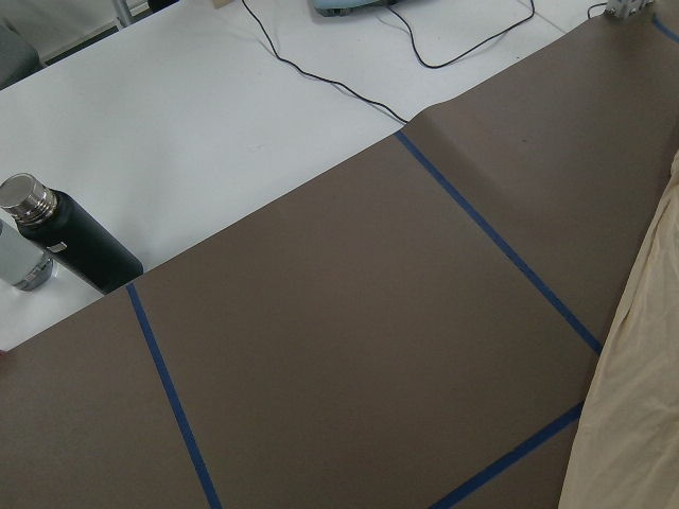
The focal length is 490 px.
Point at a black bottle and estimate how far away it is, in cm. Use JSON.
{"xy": [50, 220], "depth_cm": 56.4}
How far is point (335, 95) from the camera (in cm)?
86.5
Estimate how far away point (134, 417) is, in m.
0.531
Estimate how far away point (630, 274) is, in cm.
52.4
